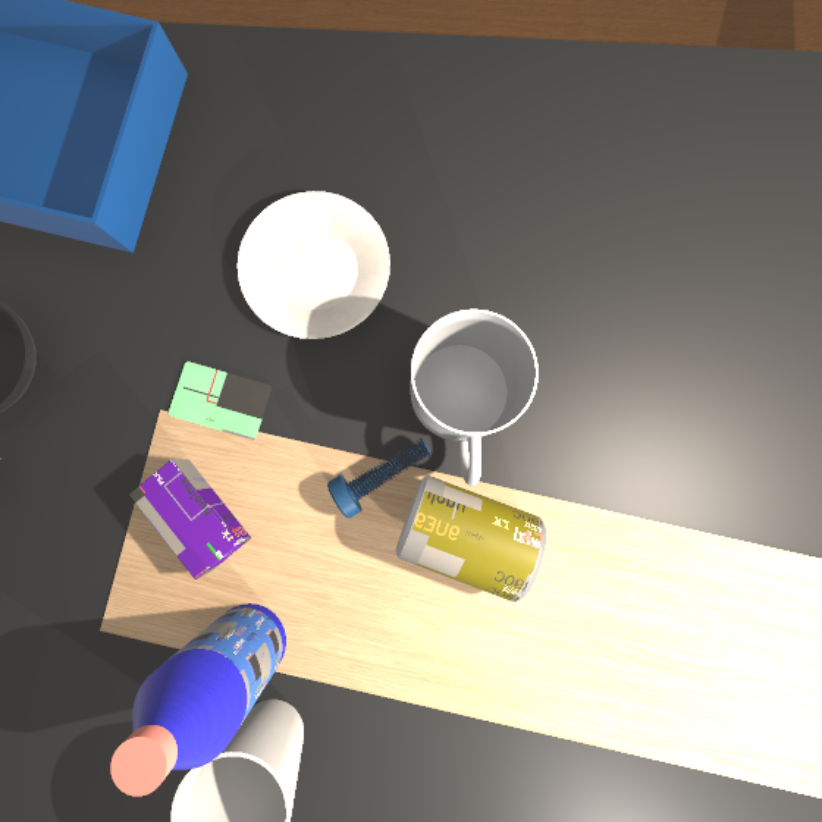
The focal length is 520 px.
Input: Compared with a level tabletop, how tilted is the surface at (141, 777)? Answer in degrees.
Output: 0°.
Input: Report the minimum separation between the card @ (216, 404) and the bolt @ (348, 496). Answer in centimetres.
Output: 8 centimeters.
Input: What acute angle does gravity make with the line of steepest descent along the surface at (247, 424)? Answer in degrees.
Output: 90°.
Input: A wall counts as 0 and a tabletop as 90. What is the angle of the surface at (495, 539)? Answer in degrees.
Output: 76°.
